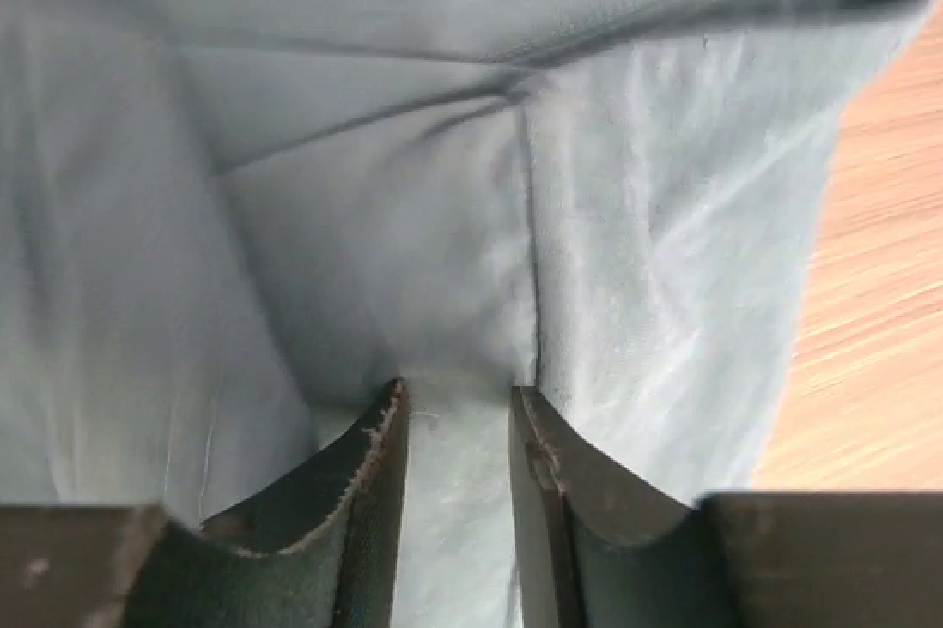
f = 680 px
(1) At what distance from the camera does the cloth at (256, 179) appear? No need to be exact.
Solution: Somewhere near 13 cm.
(2) Left or right of the gripper: the cloth?
Solution: Left, as far as I can tell.
